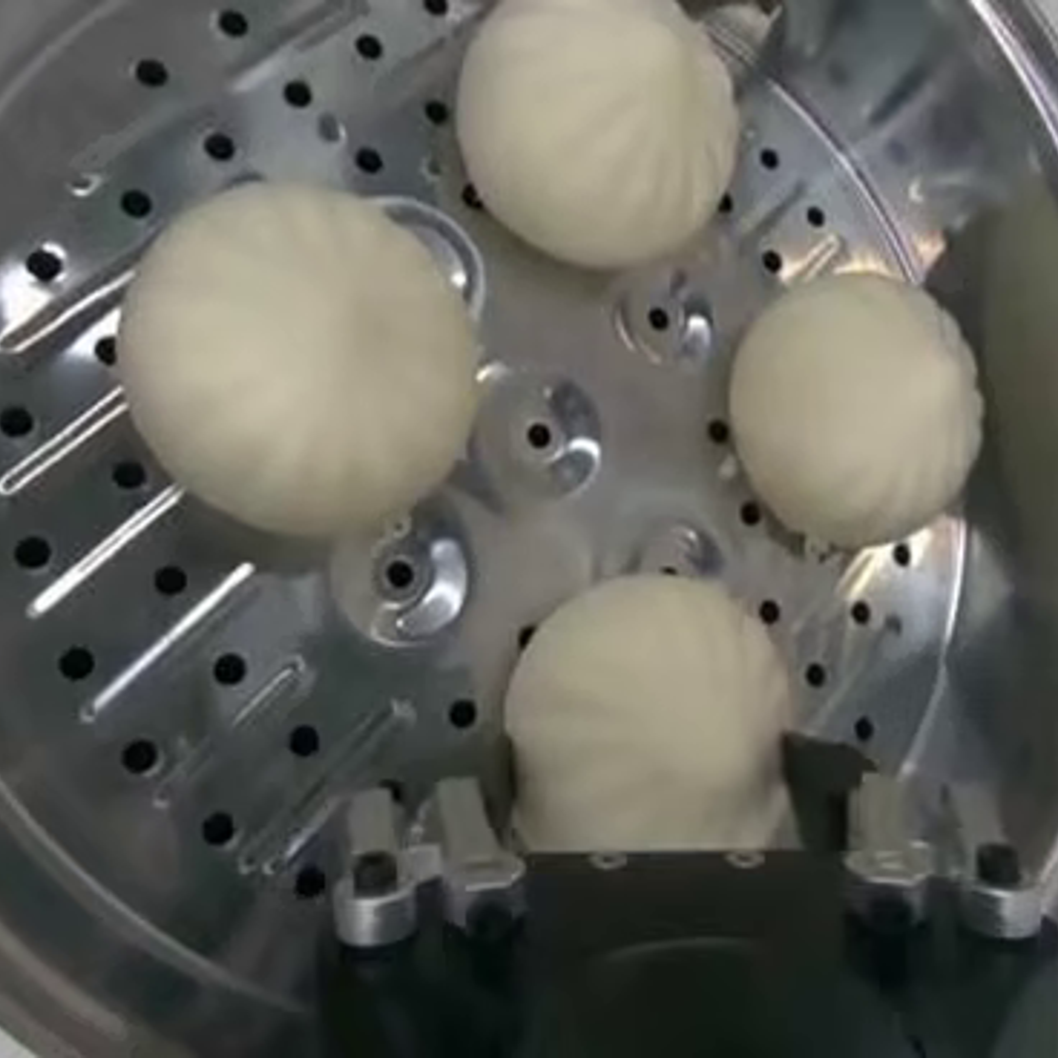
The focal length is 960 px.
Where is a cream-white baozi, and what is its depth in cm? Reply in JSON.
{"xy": [294, 332], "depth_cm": 17.6}
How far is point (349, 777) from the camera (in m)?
0.216
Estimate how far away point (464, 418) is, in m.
0.215
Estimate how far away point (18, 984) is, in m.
0.128
